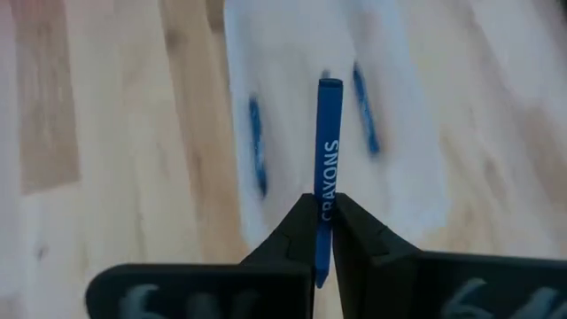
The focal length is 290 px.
camera to the blue crayon @ (326, 168) distance pls
Reply in plain English.
=> The camera is separated from the blue crayon @ (326, 168) by 3.6 inches.
Is pixel (503, 221) less than 5 inches out from the lens?
=> no
Guess how far pixel (11, 215) is from the lens. Reply in plain English.
=> Pixel (11, 215) is at a depth of 8.9 inches.
Which one's nearer, pixel (302, 14) or pixel (155, 224)? Reply in plain English.
=> When pixel (302, 14) and pixel (155, 224) are compared by distance to the camera, the closer is pixel (155, 224).
Range to pixel (225, 153)? Reply in plain English.
=> Pixel (225, 153) lies at roughly 9.7 inches from the camera.
Estimate the camera's range to pixel (503, 175). Reply in plain English.
=> The z-distance from the camera to pixel (503, 175) is 9.9 inches.
What distance is there between pixel (225, 153) and the blue crayon @ (326, 168)? Reply in plain English.
=> Pixel (225, 153) and the blue crayon @ (326, 168) are 6.6 inches apart.
